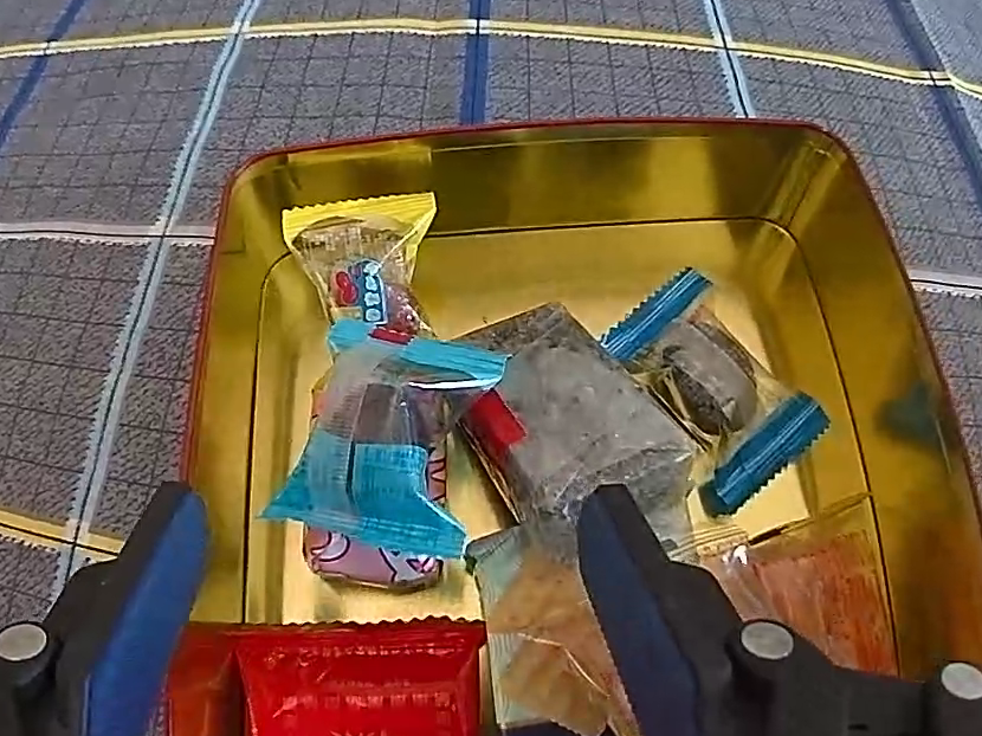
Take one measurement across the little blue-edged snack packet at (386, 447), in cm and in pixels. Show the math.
Actual size ≈ 4.6 cm
Endpoints: (361, 538), (417, 337)
Size in pixels = √((417 - 361)² + (538 - 337)²) = 209 px
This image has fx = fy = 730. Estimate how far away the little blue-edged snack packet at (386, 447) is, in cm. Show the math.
Depth = focal length · actual size / size in pixels = 730 · 4.6 / 209 = 16.1 cm
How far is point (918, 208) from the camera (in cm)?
21.8
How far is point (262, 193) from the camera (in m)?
0.194
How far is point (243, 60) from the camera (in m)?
0.289
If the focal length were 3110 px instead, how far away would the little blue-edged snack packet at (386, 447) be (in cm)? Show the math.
Depth = focal length · actual size / size in pixels = 3110 · 4.6 / 209 = 68.4 cm
